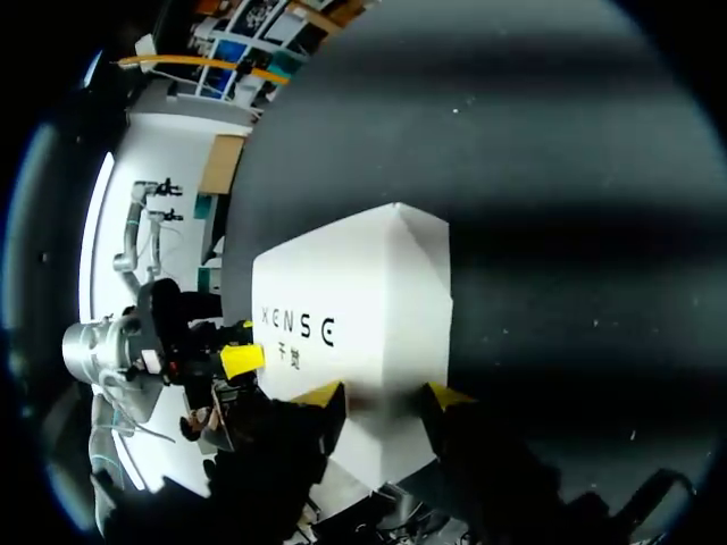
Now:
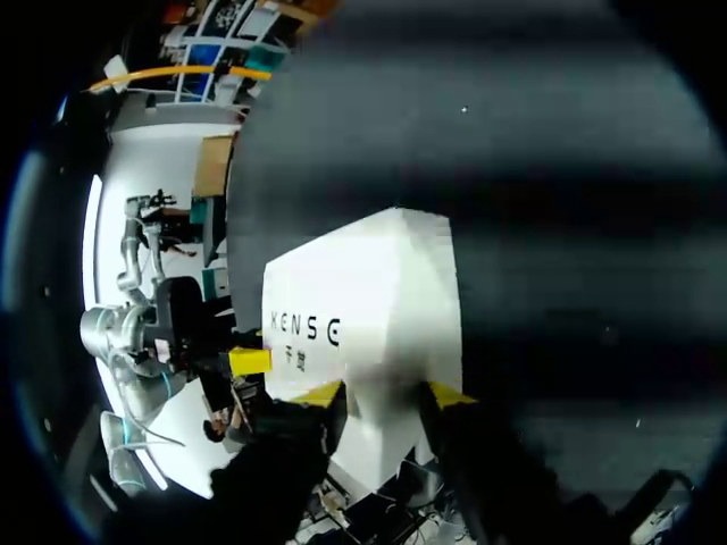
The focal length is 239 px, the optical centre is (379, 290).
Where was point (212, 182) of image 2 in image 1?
[219, 180]
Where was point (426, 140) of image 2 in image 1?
[425, 140]
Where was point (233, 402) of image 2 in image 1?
[212, 403]
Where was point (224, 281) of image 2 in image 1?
[218, 281]
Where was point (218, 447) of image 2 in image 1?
[193, 449]
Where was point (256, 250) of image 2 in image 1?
[252, 246]
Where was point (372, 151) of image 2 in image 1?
[373, 150]
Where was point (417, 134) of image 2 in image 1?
[417, 135]
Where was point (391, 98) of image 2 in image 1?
[397, 103]
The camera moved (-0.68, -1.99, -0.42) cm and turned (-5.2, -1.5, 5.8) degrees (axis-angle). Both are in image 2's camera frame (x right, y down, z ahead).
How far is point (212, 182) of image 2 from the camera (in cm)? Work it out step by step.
Same point in image 1: (219, 180)
Lens distortion: too large to triangulate
Depth ≈ 95.2 cm
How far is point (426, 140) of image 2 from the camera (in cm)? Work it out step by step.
Same point in image 1: (425, 140)
Lens distortion: too large to triangulate
Depth ≈ 13.3 cm
